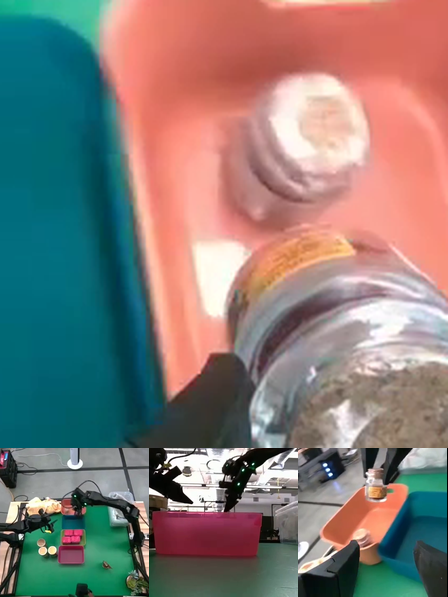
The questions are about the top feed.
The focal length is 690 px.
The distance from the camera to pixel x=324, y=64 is 24.0 cm.
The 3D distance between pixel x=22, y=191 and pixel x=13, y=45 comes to 6.8 cm.
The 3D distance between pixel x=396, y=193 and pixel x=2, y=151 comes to 14.2 cm.
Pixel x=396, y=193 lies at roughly 26.0 cm from the camera.
